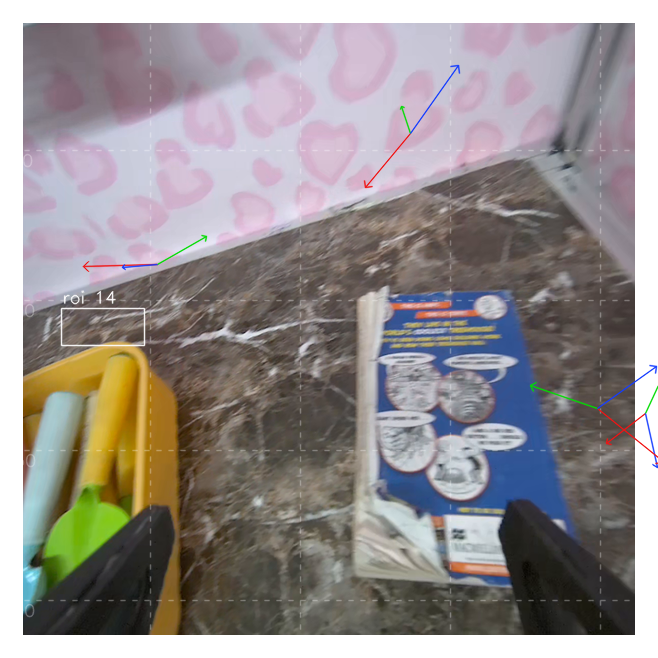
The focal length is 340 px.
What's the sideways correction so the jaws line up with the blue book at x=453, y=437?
3.3 inches right
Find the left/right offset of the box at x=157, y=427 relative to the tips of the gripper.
5.5 inches left
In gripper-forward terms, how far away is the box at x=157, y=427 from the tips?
5.8 inches
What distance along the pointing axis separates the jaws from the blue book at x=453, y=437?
4.7 inches
